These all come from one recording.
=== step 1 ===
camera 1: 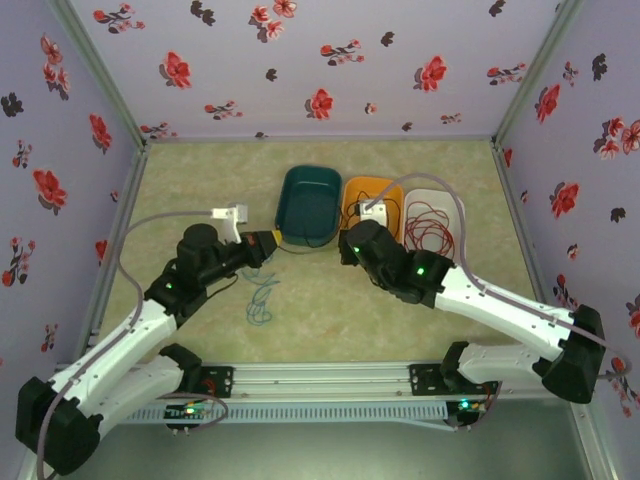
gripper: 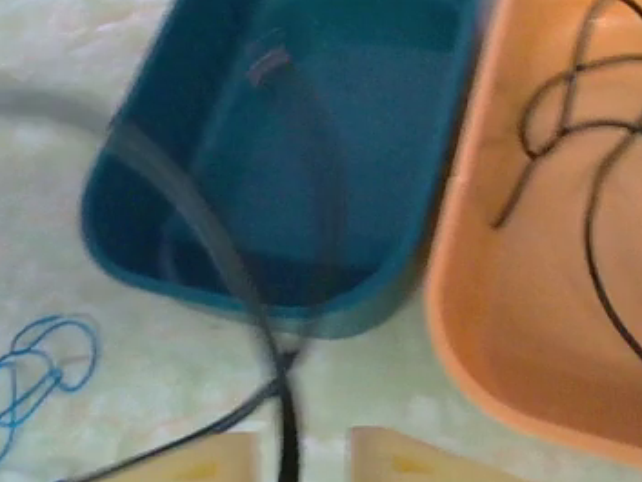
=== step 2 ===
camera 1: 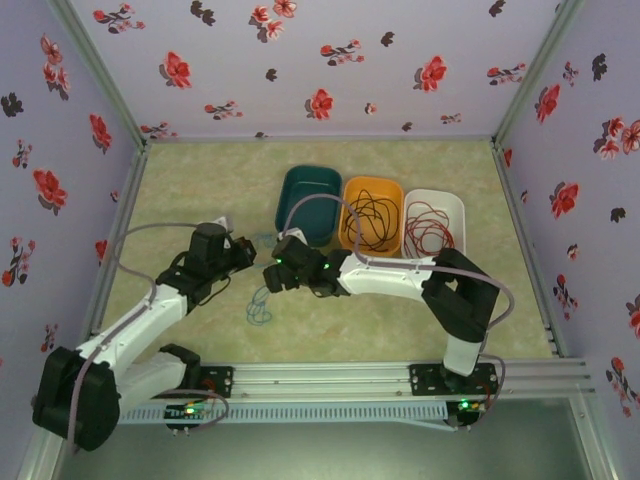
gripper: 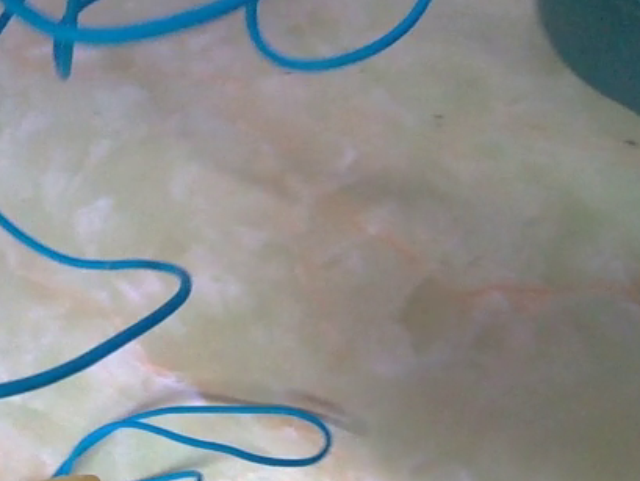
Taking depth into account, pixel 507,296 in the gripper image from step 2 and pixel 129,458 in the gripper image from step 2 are 4.6 in apart.
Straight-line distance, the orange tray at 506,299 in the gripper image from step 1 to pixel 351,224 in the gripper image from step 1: 3.3 in.
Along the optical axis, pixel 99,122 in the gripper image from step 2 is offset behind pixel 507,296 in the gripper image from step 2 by 2.0 in.
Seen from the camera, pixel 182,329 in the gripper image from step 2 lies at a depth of 7.2 in.
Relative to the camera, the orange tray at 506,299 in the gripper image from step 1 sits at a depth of 12.7 in.
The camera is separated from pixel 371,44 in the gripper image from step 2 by 7.3 in.
